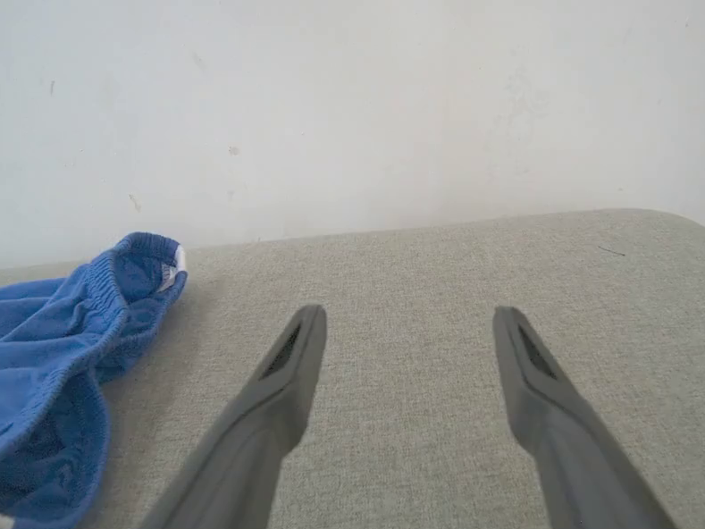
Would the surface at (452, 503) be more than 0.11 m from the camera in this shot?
Yes.
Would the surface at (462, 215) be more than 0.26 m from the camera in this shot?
Yes.
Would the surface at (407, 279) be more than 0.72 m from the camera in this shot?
No.
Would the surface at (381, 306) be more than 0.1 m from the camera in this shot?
Yes.
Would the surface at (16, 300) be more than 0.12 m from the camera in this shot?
Yes.
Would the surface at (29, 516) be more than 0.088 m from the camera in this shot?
Yes.
